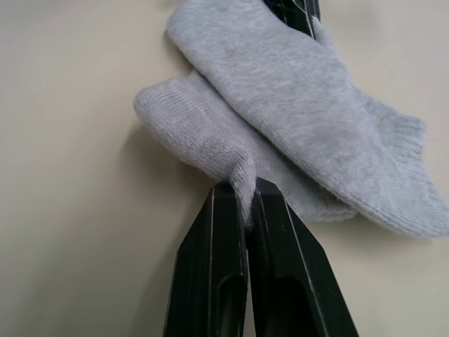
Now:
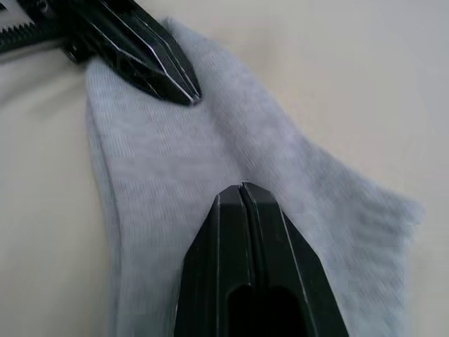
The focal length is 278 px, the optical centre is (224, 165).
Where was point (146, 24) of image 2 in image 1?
out of view
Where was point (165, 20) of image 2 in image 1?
out of view
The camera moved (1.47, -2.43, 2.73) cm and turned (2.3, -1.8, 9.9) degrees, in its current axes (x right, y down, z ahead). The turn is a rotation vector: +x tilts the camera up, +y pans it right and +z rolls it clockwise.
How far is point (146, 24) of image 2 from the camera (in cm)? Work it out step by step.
Same point in image 1: out of view, so can't triangulate
Depth ≈ 13.3 cm
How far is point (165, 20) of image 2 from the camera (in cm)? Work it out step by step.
Same point in image 1: out of view, so can't triangulate
Depth ≈ 16.0 cm
